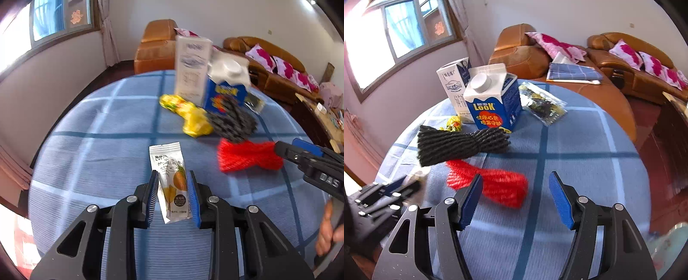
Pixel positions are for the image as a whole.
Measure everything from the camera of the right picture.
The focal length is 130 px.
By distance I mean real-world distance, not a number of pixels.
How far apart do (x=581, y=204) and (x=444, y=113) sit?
367 millimetres

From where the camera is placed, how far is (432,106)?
143.9 centimetres

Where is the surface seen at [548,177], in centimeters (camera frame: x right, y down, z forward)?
(4.3, 4.5, 15.8)

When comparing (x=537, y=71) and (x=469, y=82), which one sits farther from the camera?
(x=537, y=71)

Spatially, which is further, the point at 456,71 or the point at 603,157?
the point at 456,71

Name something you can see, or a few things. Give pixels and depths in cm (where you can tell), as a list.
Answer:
- brown leather sofa [634, 71]
- clear dark wrapper [541, 103]
- white milk carton [455, 84]: 20.1 cm
- black foam net [459, 144]
- blue LOOK carton [492, 101]: 18.9 cm
- window [386, 42]

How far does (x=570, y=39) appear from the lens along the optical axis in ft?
5.195

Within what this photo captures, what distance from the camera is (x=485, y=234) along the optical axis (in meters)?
0.123

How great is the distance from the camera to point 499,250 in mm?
108

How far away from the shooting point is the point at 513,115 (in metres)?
0.225

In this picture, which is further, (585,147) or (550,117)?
(550,117)

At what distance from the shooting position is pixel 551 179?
0.356 feet

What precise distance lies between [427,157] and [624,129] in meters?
0.752

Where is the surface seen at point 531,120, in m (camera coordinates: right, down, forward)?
(0.031, -0.038, 0.237)

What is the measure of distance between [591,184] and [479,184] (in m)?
0.126

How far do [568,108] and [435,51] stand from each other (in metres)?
1.927

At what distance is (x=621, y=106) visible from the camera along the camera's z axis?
54.1 centimetres

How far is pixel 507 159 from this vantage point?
19.1 centimetres
